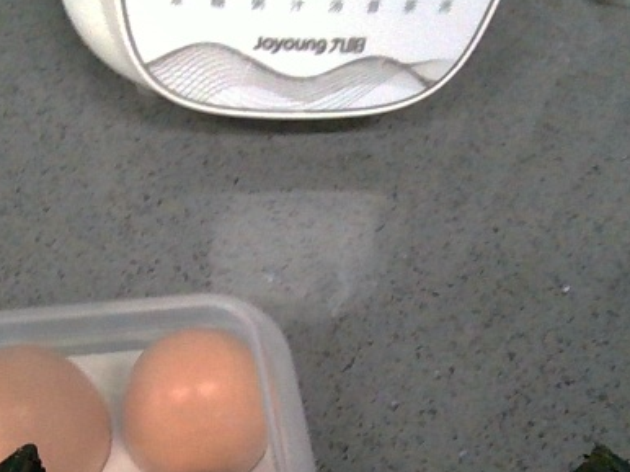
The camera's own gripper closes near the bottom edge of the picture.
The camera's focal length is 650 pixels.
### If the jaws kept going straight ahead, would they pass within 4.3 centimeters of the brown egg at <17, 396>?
No.

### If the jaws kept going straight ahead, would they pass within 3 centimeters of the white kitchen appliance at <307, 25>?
No.

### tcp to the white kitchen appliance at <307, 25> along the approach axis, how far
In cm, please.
20.5 centimeters.

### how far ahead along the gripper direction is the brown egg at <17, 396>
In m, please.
0.051 meters.

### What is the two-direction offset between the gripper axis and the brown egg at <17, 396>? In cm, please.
Left: 6.4 centimeters, then down: 2.2 centimeters.

